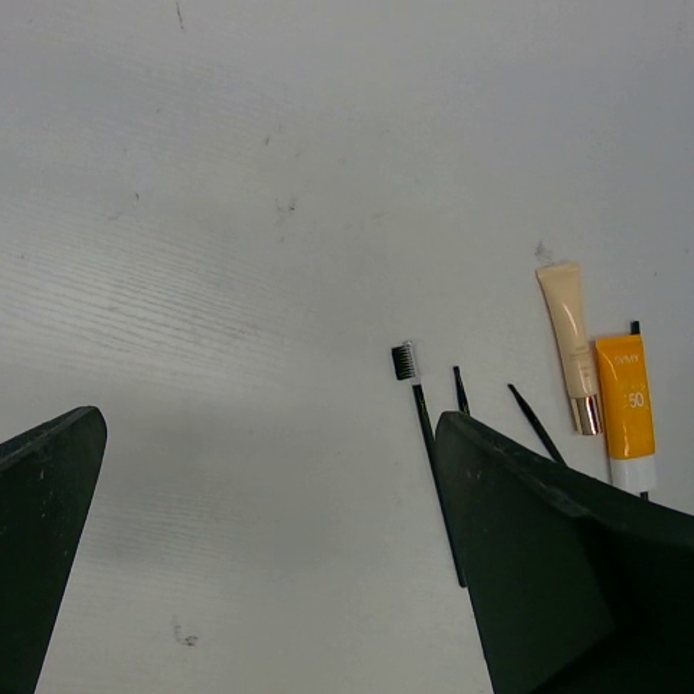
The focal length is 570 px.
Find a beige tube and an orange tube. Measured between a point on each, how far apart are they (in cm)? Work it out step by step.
Beige tube: pixel (571, 344), depth ≈ 40.7 cm
Orange tube: pixel (625, 409), depth ≈ 40.9 cm
Offset across the image ≈ 6.2 cm
Depth offset = 40.9 - 40.7 = 0.2 cm
Distance = √(offset across the image² + depth offset²) = √(6.2² + 0.2²) = 6.2 cm
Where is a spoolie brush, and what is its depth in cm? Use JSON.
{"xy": [408, 359], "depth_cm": 37.6}
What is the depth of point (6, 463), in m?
0.102
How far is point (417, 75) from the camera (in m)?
0.382
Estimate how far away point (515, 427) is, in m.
0.400
